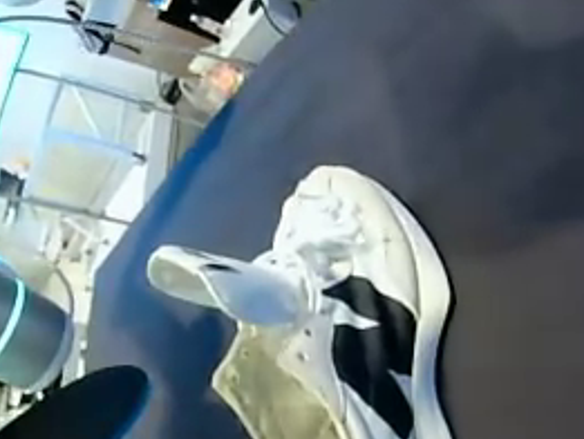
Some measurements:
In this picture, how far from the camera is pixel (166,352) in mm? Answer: 623 millimetres.
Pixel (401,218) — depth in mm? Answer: 311 millimetres.
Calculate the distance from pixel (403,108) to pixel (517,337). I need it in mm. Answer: 207 millimetres.
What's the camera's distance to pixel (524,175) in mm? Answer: 271 millimetres.
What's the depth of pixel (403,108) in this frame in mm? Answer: 378 millimetres.
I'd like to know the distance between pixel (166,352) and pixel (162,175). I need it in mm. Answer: 2746 millimetres.
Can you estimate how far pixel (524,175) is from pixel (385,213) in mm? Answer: 96 millimetres.
